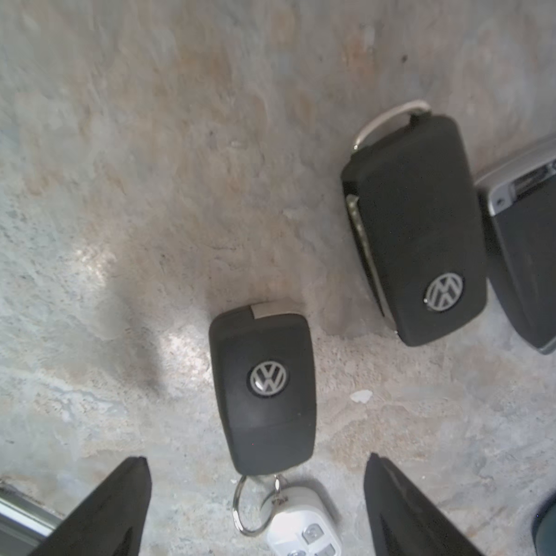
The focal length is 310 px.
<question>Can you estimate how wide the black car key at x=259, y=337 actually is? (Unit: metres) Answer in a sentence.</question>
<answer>The real width of the black car key at x=259, y=337 is roughly 0.032 meters.</answer>
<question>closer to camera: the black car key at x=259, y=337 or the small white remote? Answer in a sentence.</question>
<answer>The nearer to the camera, of the black car key at x=259, y=337 and the small white remote, is the black car key.</answer>
